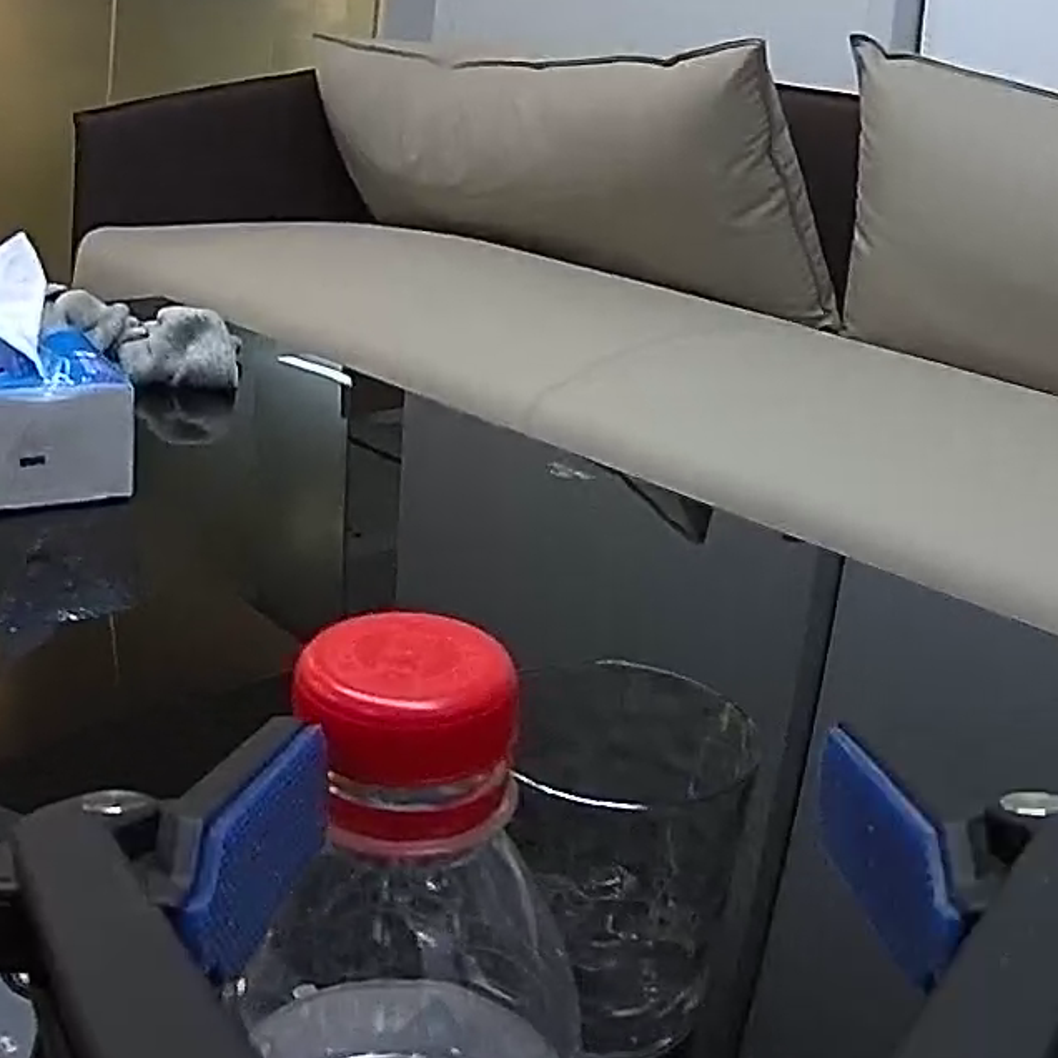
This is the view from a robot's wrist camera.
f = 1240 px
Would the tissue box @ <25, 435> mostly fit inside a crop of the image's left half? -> yes
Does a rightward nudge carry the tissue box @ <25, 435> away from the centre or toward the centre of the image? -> toward the centre
